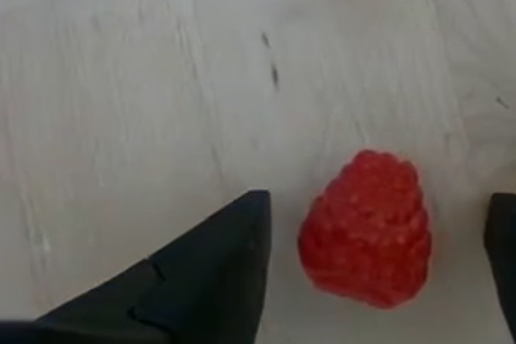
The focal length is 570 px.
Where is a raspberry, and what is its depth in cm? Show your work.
Position in the image: (367, 230)
Edge pixels: (350, 297), (394, 155)
Apparent size = sqrt((394 - 350)**2 + (297 - 155)**2) = 149 px
Real size ~ 2.5 cm
Depth = focal length * real size / apparent size = 570 * 2.5 / 149 = 9.6 cm
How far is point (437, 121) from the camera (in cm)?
10.6
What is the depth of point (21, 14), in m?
0.115
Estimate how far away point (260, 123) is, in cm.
10.9
